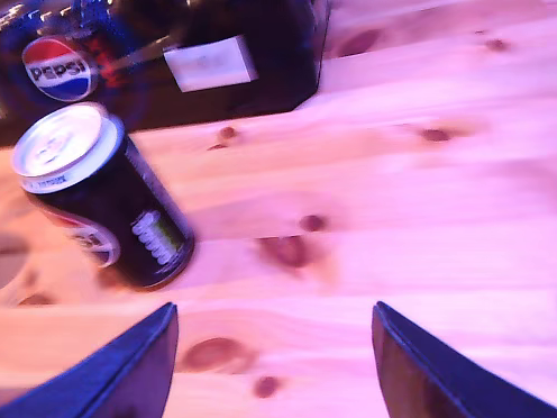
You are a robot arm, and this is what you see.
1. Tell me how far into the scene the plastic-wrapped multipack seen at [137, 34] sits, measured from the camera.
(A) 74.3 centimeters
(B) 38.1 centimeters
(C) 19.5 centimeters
(B)
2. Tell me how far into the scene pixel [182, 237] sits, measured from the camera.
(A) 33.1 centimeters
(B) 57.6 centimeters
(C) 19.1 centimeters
(A)
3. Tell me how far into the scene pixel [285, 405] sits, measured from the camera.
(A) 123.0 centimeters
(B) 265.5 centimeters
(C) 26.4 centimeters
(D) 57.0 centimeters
(C)
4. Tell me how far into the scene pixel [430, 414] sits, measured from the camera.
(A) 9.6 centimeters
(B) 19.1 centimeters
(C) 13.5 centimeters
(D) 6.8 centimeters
(A)
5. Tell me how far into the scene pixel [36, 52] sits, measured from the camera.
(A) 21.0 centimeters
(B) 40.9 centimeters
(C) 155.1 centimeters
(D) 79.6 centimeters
(B)
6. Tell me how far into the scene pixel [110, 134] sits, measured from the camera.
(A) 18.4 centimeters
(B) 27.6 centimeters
(B)
